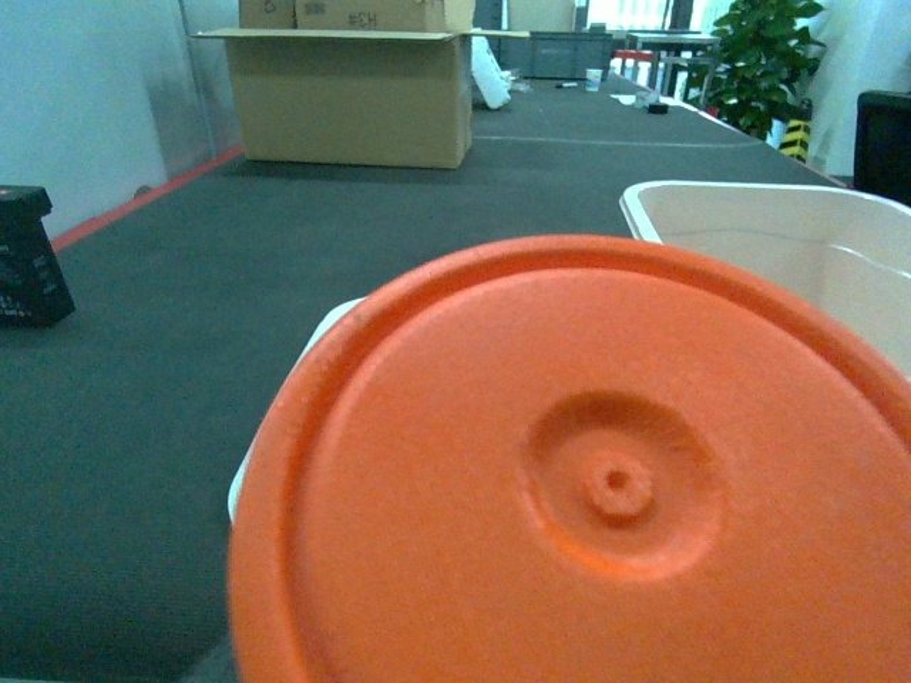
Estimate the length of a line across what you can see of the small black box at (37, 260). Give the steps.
Actual size: about 14.2 cm
Edges: (37, 187), (37, 327)
Apparent size = 327 - 187 = 140 px
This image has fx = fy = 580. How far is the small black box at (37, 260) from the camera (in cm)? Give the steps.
Distance from the camera = focal length * actual size / apparent size = 580 * 14.2 / 140 = 58.8 cm
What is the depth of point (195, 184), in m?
1.07
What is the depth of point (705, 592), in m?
0.07
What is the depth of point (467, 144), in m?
1.29
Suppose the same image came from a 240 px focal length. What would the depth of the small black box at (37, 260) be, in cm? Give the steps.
Distance from the camera = focal length * actual size / apparent size = 240 * 14.2 / 140 = 24.3 cm
